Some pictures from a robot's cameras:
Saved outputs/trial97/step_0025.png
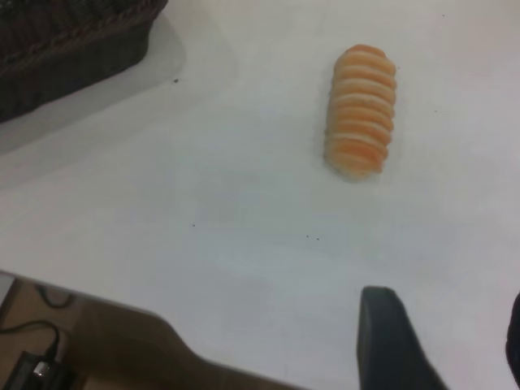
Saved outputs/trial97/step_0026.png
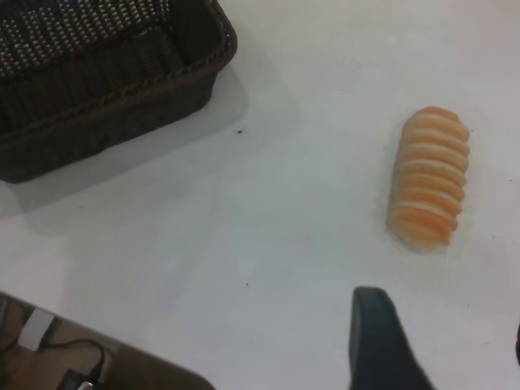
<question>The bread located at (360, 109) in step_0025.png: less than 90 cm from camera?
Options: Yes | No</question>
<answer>Yes</answer>
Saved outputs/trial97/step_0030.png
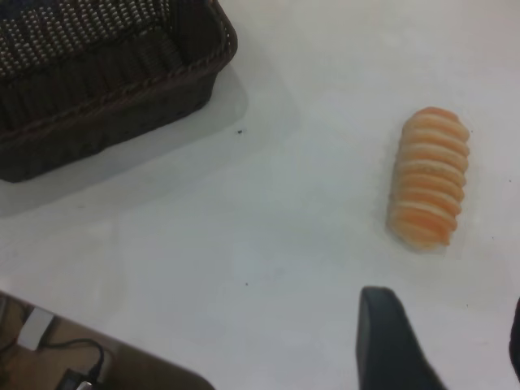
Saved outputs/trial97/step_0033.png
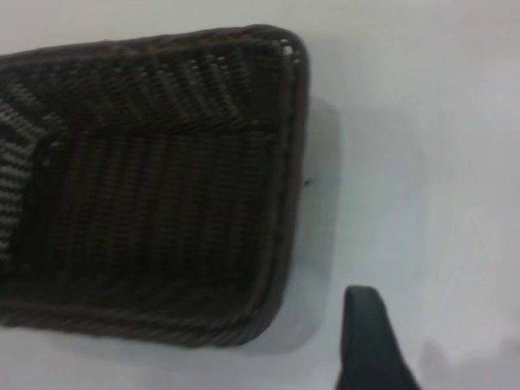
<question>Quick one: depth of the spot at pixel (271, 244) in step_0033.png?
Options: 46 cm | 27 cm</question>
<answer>27 cm</answer>
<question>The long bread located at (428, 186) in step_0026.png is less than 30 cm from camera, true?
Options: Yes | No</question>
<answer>No</answer>
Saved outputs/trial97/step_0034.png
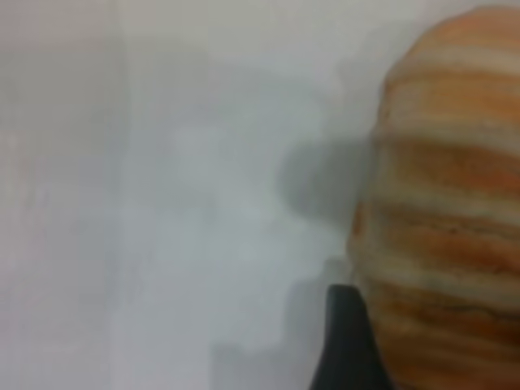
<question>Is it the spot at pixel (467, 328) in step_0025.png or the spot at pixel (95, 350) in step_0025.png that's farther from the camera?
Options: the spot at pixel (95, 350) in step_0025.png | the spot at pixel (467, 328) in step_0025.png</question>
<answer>the spot at pixel (95, 350) in step_0025.png</answer>
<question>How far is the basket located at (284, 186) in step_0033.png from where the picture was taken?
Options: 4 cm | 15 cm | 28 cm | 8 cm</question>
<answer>28 cm</answer>
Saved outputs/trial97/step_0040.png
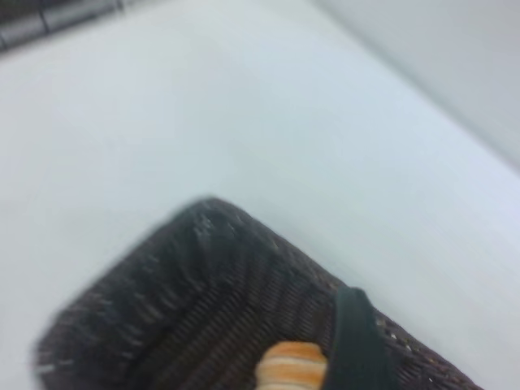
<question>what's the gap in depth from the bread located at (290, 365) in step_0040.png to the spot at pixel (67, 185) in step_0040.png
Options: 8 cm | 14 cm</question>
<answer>14 cm</answer>
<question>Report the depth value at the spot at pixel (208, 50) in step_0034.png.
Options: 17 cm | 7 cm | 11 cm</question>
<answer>17 cm</answer>
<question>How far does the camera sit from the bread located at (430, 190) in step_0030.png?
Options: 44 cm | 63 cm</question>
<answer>44 cm</answer>
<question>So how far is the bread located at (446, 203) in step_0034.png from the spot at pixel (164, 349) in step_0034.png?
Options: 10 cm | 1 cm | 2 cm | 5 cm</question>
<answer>10 cm</answer>
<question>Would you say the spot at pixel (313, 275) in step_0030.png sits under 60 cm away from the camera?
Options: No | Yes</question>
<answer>Yes</answer>
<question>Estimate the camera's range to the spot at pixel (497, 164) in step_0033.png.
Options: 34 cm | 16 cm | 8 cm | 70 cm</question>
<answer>34 cm</answer>
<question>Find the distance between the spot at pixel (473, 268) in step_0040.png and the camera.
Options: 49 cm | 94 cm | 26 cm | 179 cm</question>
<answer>49 cm</answer>
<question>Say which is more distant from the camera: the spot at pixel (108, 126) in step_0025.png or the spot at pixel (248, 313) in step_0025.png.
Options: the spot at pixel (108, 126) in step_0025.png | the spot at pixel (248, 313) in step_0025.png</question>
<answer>the spot at pixel (108, 126) in step_0025.png</answer>
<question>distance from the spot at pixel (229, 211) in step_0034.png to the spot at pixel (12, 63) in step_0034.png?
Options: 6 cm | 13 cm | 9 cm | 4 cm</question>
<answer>9 cm</answer>
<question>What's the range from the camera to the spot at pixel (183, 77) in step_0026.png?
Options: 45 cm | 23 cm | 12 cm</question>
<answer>45 cm</answer>
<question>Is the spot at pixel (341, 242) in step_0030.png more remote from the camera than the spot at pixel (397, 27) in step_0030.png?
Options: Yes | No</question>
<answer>No</answer>
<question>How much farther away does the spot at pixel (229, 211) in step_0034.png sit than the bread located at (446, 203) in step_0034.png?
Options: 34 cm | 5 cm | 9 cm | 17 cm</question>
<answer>5 cm</answer>
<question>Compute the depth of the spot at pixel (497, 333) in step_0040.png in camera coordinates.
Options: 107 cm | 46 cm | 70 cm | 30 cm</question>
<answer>46 cm</answer>
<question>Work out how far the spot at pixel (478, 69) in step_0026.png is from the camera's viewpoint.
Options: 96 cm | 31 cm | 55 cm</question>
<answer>55 cm</answer>
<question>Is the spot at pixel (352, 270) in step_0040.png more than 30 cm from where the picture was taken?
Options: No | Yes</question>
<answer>Yes</answer>
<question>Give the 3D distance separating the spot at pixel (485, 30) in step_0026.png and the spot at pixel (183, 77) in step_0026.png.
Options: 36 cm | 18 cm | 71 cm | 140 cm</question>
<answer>36 cm</answer>
